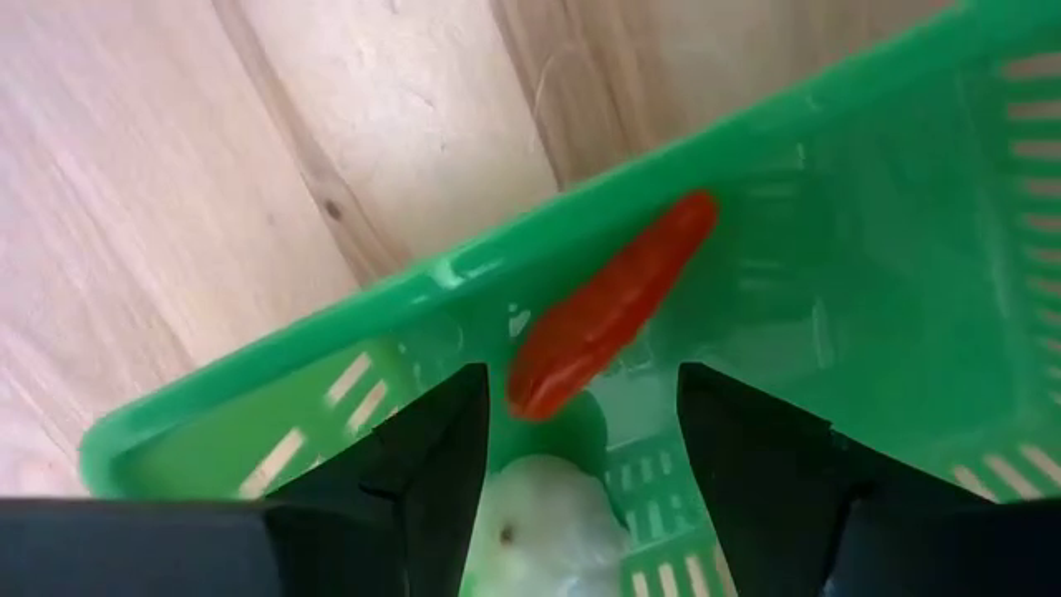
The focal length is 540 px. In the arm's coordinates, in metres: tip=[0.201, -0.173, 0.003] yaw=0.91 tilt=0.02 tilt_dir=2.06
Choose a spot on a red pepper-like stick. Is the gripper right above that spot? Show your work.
Red pepper-like stick: at (587, 325)
Where the gripper would land: (584, 397)
Gap right in the picture: about 0.001 m
Gap up in the picture: about 0.016 m
Picture right, in the arm's axes = (cos(yaw), sin(yaw)) = (cos(0.91), sin(0.91)) = (0.614, 0.790)
Picture up, in the arm's axes = (-sin(yaw), cos(yaw)) = (-0.790, 0.614)
Move = gap right * picture right + gap up * picture up = 0.001 * (0.614, 0.790) + 0.016 * (-0.790, 0.614) = (-0.012, 0.011) m
Goal = tip + move = (0.201, -0.173) + (-0.012, 0.011) = (0.189, -0.162) m
Length of the move = sqrt((-0.012)^2 + 0.011^2) = 0.016 m
Lined up (within 0.02 m)? 0.016 < 0.02, so yes
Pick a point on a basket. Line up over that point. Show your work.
Basket: at (864, 297)
Where the gripper would land: (584, 397)
Gap right in the picture: about 0.060 m
Gap up in the picture: about 0.017 m
Picture right, in the arm's axes = (cos(yaw), sin(yaw)) = (cos(0.91), sin(0.91)) = (0.614, 0.790)
Picture up, in the arm's axes = (-sin(yaw), cos(yaw)) = (-0.790, 0.614)
Move = gap right * picture right + gap up * picture up = 0.060 * (0.614, 0.790) + 0.017 * (-0.790, 0.614) = (0.023, 0.058) m
Goal = tip + move = (0.201, -0.173) + (0.023, 0.058) = (0.224, -0.115) m
Length of the move = sqrt(0.023^2 + 0.058^2) = 0.062 m
Lined up to begin with (within 0.02 m)? 0.062 >= 0.02, so no
